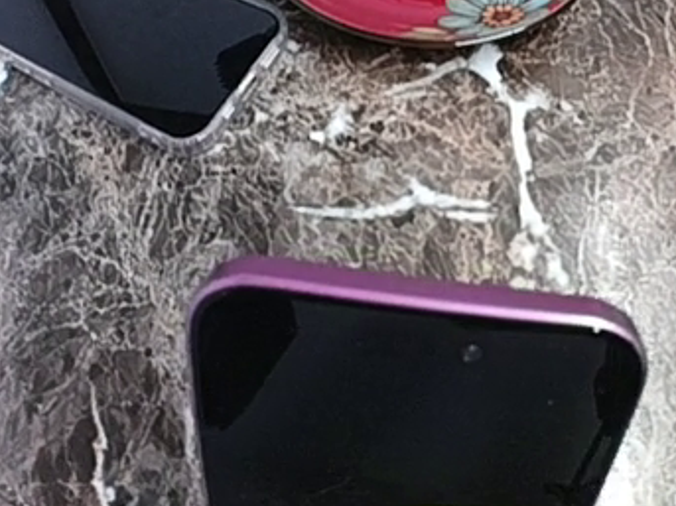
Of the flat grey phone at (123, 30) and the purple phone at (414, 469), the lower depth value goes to the purple phone.
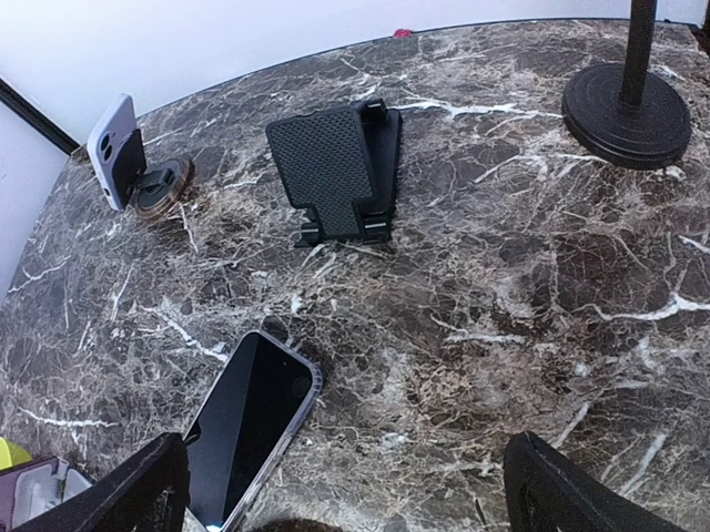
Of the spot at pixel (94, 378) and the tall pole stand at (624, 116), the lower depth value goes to the tall pole stand at (624, 116).
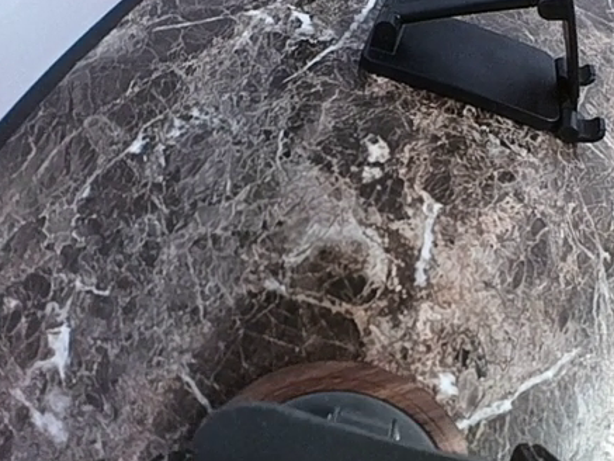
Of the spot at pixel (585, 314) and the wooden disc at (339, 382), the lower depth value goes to the wooden disc at (339, 382).
